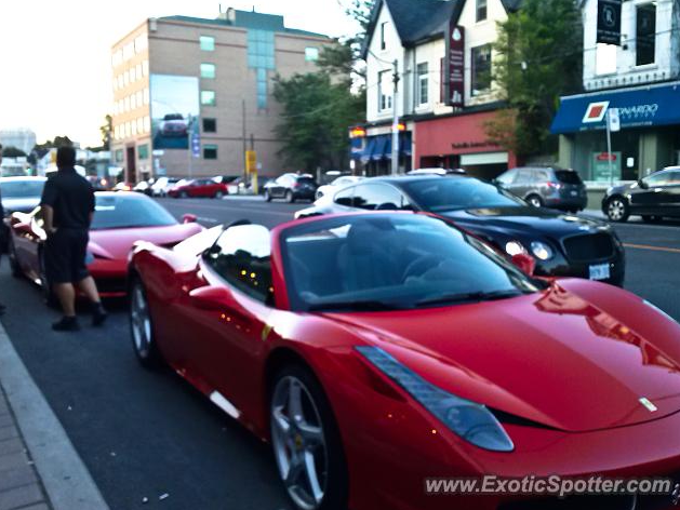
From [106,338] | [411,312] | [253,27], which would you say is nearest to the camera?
[411,312]

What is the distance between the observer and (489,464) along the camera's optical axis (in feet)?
7.45

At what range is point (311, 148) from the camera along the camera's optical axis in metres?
65.2

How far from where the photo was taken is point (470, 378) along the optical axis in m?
2.60

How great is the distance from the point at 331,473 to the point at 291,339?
61 centimetres

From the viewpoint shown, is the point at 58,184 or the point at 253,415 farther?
the point at 58,184

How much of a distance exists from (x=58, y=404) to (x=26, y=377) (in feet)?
2.48

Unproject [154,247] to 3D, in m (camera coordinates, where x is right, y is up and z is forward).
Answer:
(-1.47, 0.06, 5.62)

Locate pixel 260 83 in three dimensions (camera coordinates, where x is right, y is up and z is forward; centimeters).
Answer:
(-866, 1855, 7681)

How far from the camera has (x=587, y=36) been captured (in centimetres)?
2682

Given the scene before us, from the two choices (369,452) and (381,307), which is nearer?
(369,452)

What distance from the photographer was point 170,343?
4901mm

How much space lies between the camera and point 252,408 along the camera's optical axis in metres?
3.58

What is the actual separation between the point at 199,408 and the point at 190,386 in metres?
0.49

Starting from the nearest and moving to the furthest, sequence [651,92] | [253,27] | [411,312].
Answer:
[411,312] < [651,92] < [253,27]

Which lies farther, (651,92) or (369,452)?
(651,92)

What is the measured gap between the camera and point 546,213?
7760mm

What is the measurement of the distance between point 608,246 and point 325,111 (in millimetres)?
56110

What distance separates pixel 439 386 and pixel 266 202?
34.2 metres

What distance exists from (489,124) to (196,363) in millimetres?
27842

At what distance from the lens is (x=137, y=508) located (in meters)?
3.30

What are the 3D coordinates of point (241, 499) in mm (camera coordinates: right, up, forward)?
(-464, -1154, 3343)

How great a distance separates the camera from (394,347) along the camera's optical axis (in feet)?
9.28
